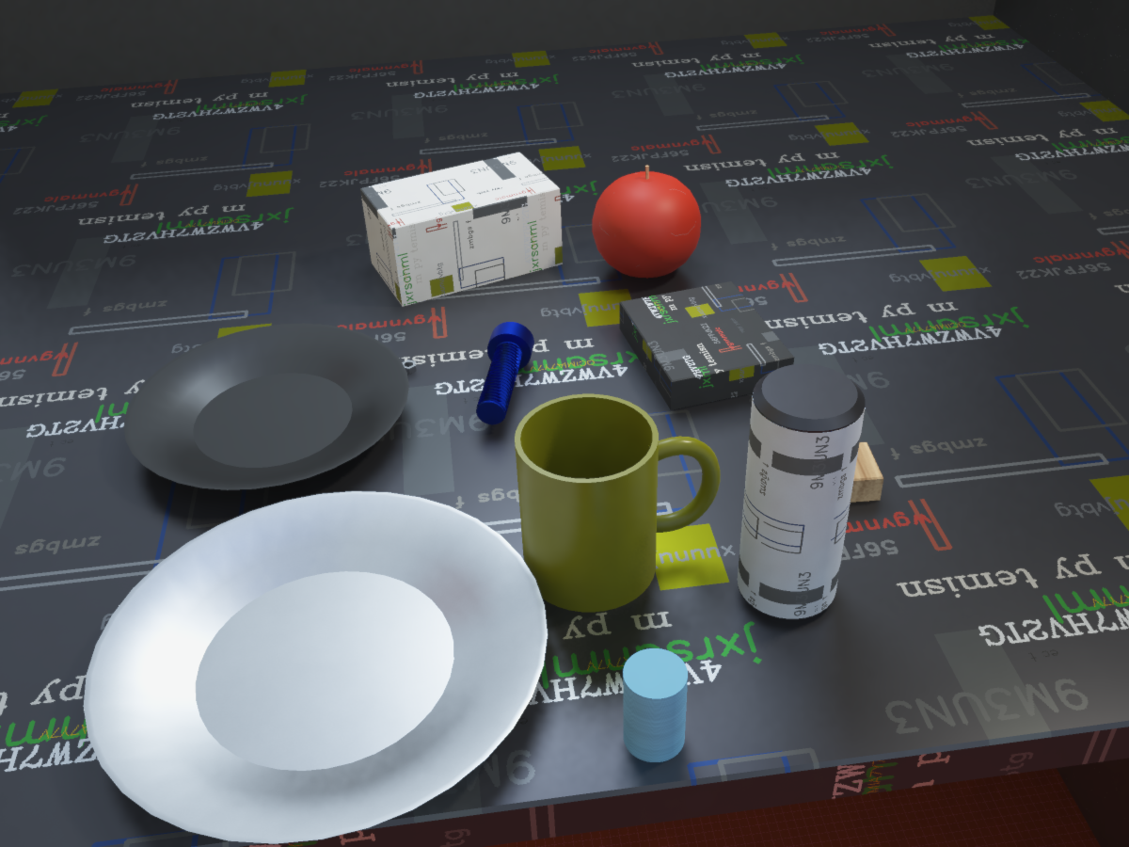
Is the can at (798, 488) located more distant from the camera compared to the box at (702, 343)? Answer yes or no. no
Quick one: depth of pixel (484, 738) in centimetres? 53.0 centimetres, roughly.
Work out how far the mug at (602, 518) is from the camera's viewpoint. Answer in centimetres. Roughly 57.6 centimetres.
